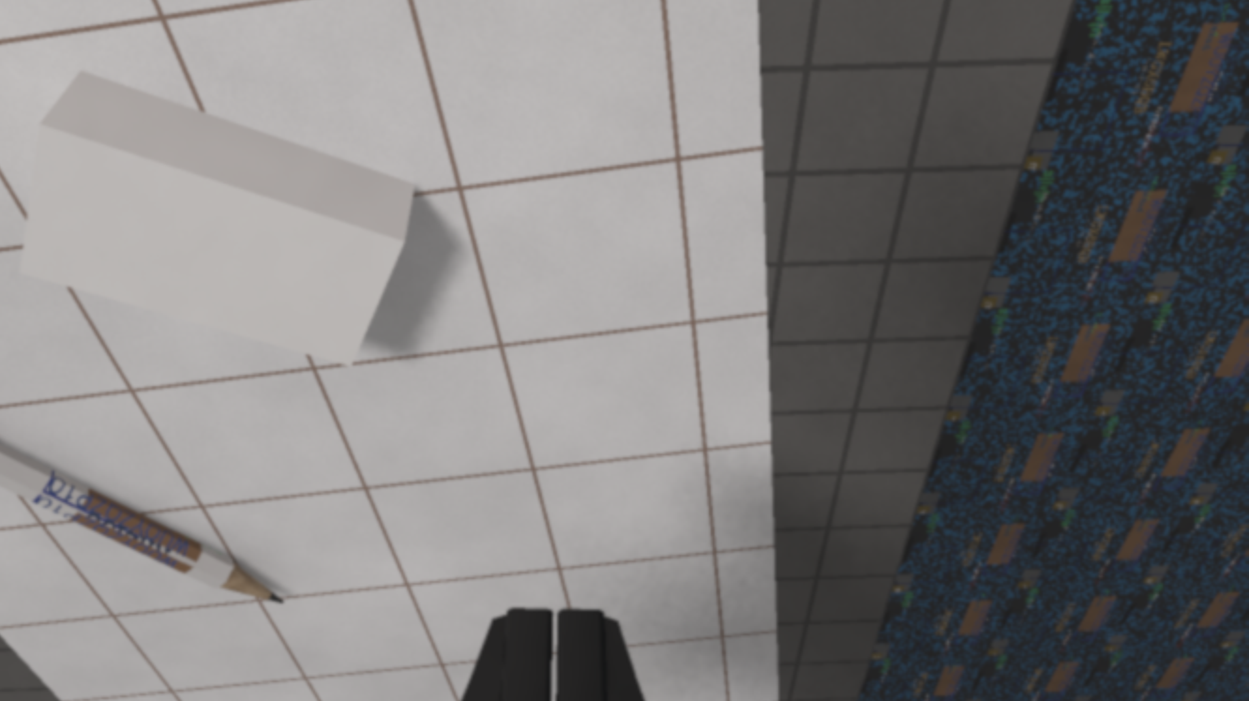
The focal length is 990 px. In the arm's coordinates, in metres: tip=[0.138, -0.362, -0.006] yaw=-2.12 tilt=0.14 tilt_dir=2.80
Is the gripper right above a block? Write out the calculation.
Block: pixel (210, 220)
Going straight down, the gripper lands at: (551, 226)
Gap right in the picture: about -0.063 m
Gap up in the picture: about 0.015 m
Picture right, in the arm's axes = (cos(yaw), sin(yaw)) = (cos(-2.12), sin(-2.12)) = (-0.522, -0.853)
Picture up, in the arm's axes = (-sin(yaw), cos(yaw)) = (0.853, -0.522)
Move = gap right * picture right + gap up * picture up = -0.063 * (-0.522, -0.853) + 0.015 * (0.853, -0.522) = (0.046, 0.046) m
New position = tip + move = (0.138, -0.362) + (0.046, 0.046) = (0.184, -0.316) m
Length of the move = sqrt(0.046^2 + 0.046^2) = 0.065 m
Lined up (within 0.02 m)? 0.065 >= 0.02, so no
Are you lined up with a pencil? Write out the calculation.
Pencil: pixel (94, 510)
Going straight down, the gripper lands at: (551, 226)
Gap right in the picture: about -0.116 m
Gap up in the picture: about -0.087 m
Picture right, in the arm's axes = (cos(yaw), sin(yaw)) = (cos(-2.12), sin(-2.12)) = (-0.522, -0.853)
Picture up, in the arm's axes = (-sin(yaw), cos(yaw)) = (0.853, -0.522)
Move = gap right * picture right + gap up * picture up = -0.116 * (-0.522, -0.853) + (-0.087) * (0.853, -0.522) = (-0.014, 0.144) m
New position = tip + move = (0.138, -0.362) + (-0.014, 0.144) = (0.124, -0.218) m
Length of the move = sqrt((-0.014)^2 + 0.144^2) = 0.145 m
Lined up (within 0.02 m)? 0.145 >= 0.02, so no
